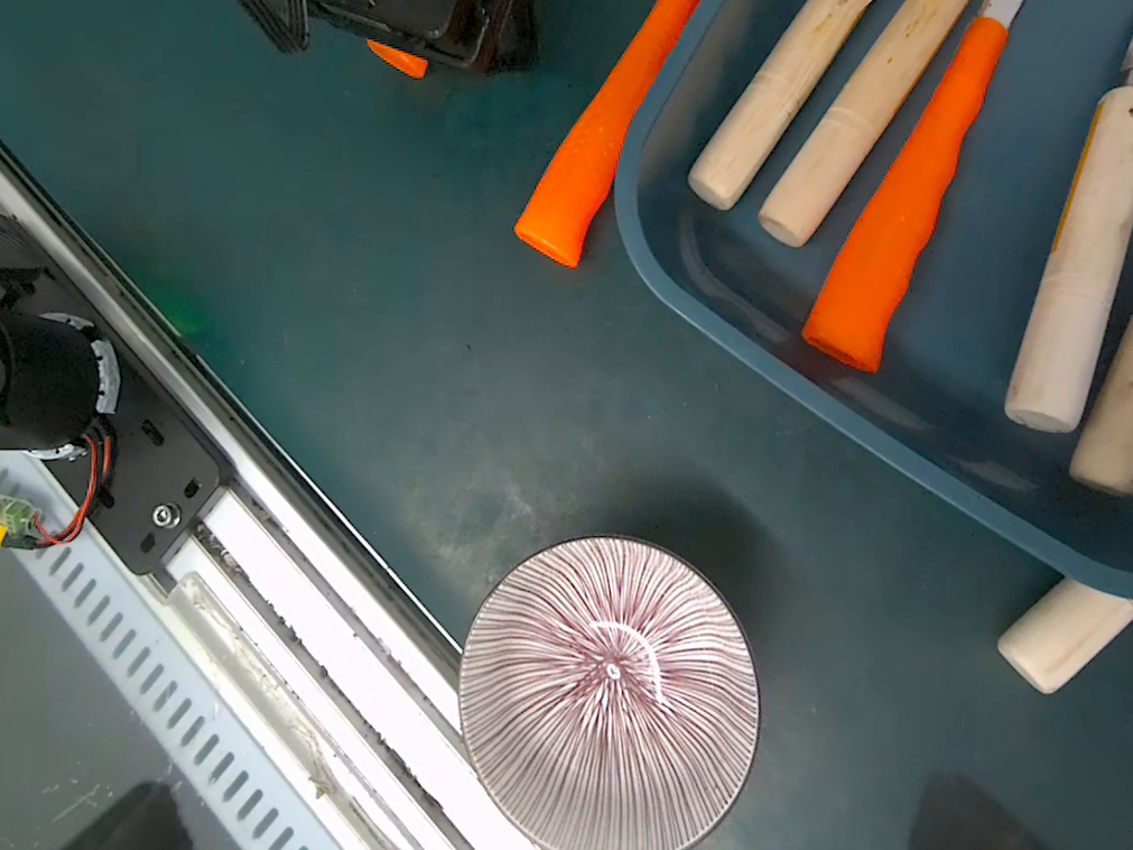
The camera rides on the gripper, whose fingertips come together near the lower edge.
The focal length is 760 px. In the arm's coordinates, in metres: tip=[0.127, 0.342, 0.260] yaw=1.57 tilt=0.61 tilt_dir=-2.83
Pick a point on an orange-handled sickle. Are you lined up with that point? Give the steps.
Orange-handled sickle: at (870, 277)
Going straight down, the gripper lands at: (642, 604)
Error right in the image ≈ 0.091 m
Error up in the image ≈ 0.123 m
Image right, in the arm's axes = (cos(yaw), sin(yaw)) = (cos(1.57), sin(1.57)) = (0.001, 1.000)
Image up, in the arm's axes = (-sin(yaw), cos(yaw)) = (-1.000, 0.001)
Move = error right × image right + error up × image up = 0.091 × (0.001, 1.000) + 0.123 × (-1.000, 0.001) = (-0.123, 0.091) m
Target = tip + move = (0.127, 0.342) + (-0.123, 0.091) = (0.004, 0.433) m
Length of the move = √((-0.123)² + 0.091²) = 0.153 m
Lined up (within 0.02 m)? 0.153 ≥ 0.02, so no
